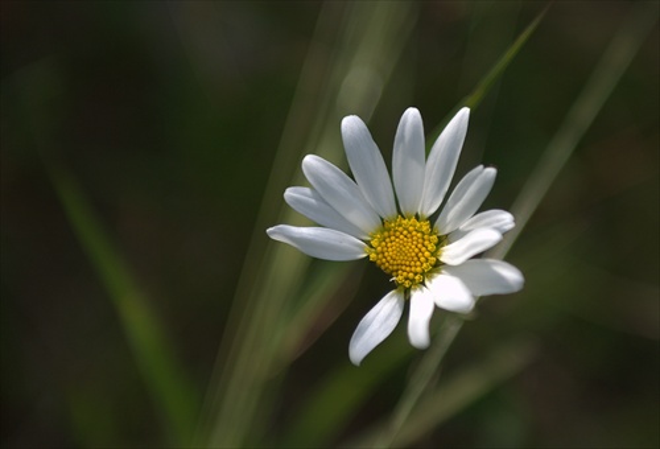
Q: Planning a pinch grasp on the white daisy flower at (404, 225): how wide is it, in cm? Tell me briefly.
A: For the white daisy flower at (404, 225), the width is 4 centimeters.
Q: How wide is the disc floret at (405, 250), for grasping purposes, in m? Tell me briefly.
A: The true width of the disc floret at (405, 250) is 0.01 meters.
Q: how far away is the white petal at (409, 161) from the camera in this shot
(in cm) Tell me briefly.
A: Along the camera's viewing axis, the white petal at (409, 161) is 20 centimeters out.
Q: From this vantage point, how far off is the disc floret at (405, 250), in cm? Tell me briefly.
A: Looking through the camera, the disc floret at (405, 250) is about 20 centimeters away.
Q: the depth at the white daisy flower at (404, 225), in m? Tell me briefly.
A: The white daisy flower at (404, 225) is at a depth of 0.21 meters.
